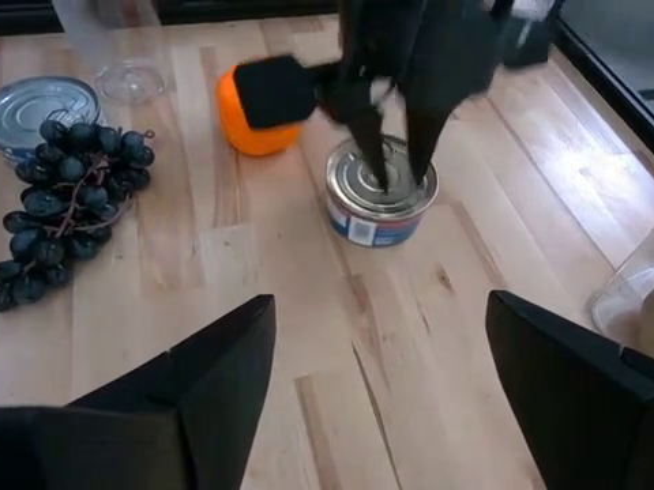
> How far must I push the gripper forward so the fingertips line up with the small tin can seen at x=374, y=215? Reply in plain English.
The along-axis distance from the fingertips to the small tin can seen at x=374, y=215 works out to 199 mm.
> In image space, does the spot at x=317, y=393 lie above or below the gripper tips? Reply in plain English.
In the picture, the spot at x=317, y=393 is below the gripper tips.
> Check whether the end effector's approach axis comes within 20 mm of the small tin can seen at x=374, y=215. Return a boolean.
false
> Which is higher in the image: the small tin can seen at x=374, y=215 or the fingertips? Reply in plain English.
The small tin can seen at x=374, y=215 is higher in the image.
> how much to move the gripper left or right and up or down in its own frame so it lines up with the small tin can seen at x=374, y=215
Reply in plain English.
To center the small tin can seen at x=374, y=215 on the tool axis, the gripper moves 6 mm to the right and 37 mm down.
